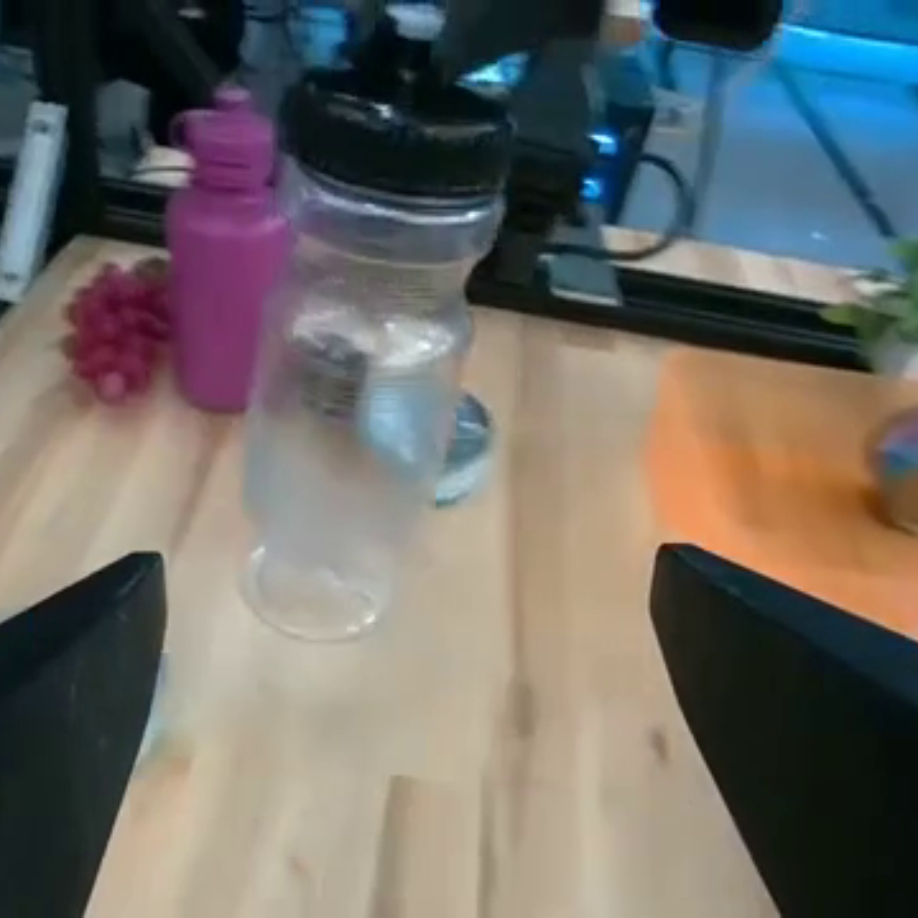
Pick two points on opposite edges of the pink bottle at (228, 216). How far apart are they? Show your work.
True size: about 19.5 cm
Edges: (228, 87), (228, 411)
Size in pixels = 411 - 87 = 324 px
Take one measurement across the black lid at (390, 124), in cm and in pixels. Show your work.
True size: about 5.7 cm
Edges: (323, 69), (478, 198)
Size in pixels = sqrt((478 - 323)^2 + (198 - 69)^2) = 202 px
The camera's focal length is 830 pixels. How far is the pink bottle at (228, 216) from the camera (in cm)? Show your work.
Distance from the camera = focal length * true size / size in pixels = 830 * 19.5 / 324 = 50.0 cm
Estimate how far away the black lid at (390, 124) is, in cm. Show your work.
Distance from the camera = focal length * true size / size in pixels = 830 * 5.7 / 202 = 23.4 cm
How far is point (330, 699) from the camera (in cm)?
39.8
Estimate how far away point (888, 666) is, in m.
0.072
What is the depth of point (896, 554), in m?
0.511
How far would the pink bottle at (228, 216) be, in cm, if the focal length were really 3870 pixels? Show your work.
Distance from the camera = focal length * true size / size in pixels = 3870 * 19.5 / 324 = 232.9 cm
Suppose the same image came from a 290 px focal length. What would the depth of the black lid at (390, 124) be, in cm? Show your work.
Distance from the camera = focal length * true size / size in pixels = 290 * 5.7 / 202 = 8.2 cm
